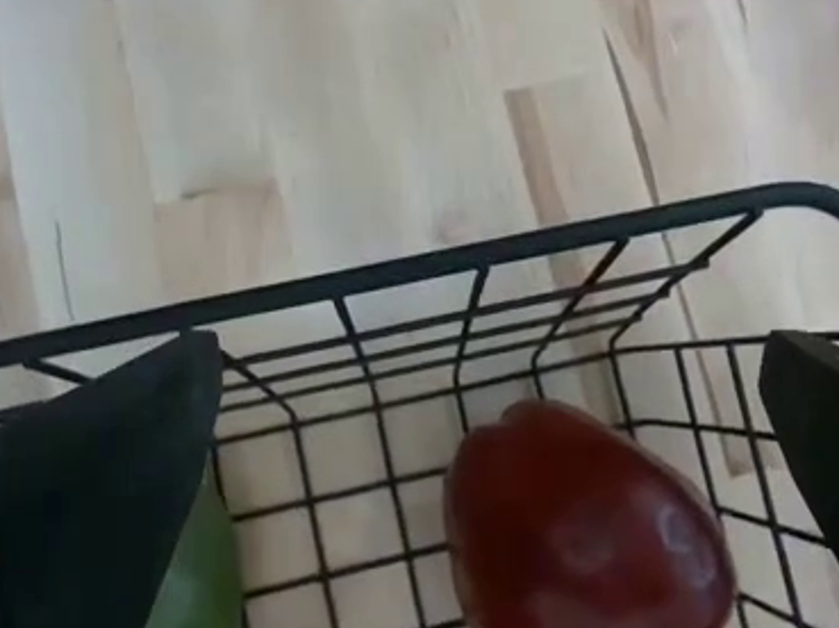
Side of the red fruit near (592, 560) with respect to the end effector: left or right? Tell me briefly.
The red fruit near (592, 560) is positioned to the gripper's right.
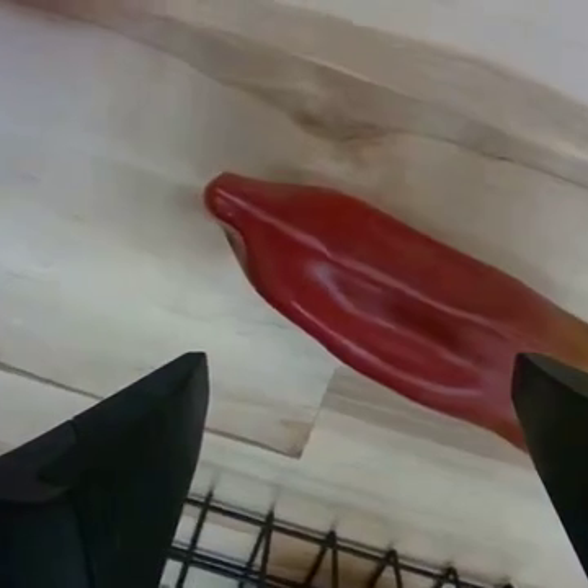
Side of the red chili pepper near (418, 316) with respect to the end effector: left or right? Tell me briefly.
The red chili pepper near (418, 316) is positioned to the gripper's right.
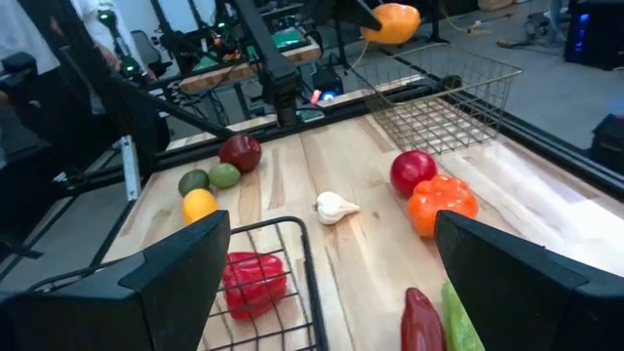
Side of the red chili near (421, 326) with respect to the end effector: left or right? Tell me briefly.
The red chili near (421, 326) is positioned to the gripper's right.
